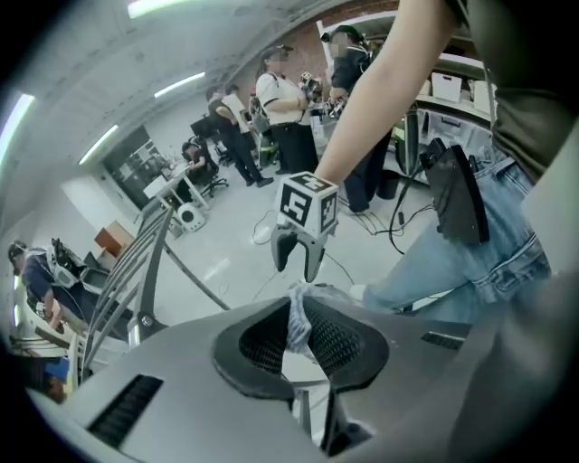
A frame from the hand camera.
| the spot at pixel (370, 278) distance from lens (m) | 0.85 |
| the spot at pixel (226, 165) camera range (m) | 3.79 |
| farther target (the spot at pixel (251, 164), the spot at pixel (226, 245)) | spot at pixel (251, 164) |
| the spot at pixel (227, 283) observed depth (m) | 1.12 |
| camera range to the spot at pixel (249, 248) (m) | 1.33 |
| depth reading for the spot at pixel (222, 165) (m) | 4.10 |
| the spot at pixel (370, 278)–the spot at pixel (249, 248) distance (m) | 1.10 |
